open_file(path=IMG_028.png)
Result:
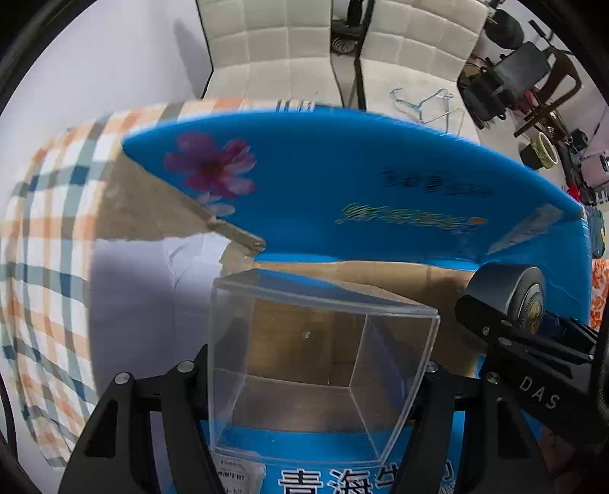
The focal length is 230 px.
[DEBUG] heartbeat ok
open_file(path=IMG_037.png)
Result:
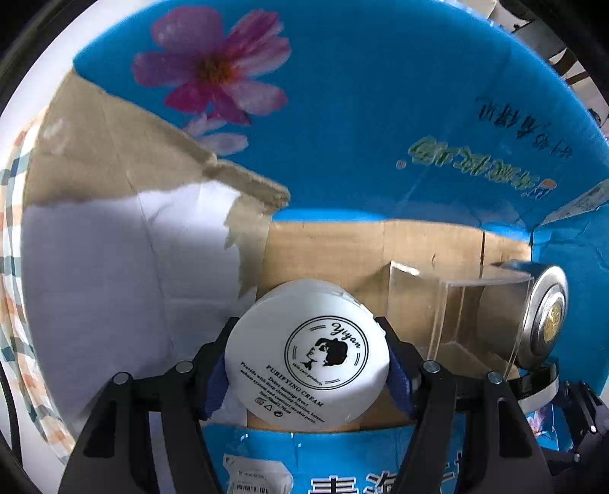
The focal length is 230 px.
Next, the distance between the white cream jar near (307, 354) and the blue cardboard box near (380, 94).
9.4 centimeters.
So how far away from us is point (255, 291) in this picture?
13.4 centimeters.
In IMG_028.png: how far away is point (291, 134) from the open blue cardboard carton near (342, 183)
3.8 centimeters.
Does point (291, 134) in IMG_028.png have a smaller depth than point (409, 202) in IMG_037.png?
Yes.
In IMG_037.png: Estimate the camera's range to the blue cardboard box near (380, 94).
5.6 centimeters.
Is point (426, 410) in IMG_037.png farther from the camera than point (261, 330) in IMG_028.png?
No.
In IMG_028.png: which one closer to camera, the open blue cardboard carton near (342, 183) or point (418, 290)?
The open blue cardboard carton near (342, 183).
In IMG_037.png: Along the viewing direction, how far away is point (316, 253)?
13.3 centimeters.
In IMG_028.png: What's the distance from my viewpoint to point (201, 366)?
7.8 centimeters.
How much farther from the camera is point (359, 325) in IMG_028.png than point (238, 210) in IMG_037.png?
5.1 centimeters.
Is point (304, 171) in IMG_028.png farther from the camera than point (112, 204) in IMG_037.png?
Yes.
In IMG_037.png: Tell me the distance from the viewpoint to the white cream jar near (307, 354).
8.5 centimeters.
